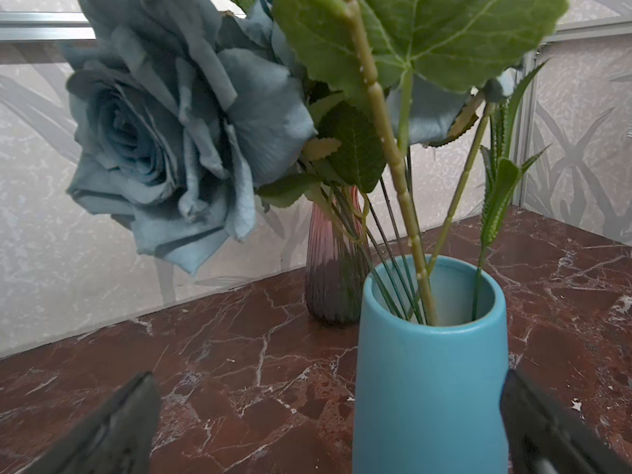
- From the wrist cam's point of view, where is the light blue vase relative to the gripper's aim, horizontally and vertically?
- That's 0.045 meters to the right and 0.080 meters down.
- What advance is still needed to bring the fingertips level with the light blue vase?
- Roughly 0.029 meters ahead of the tips.
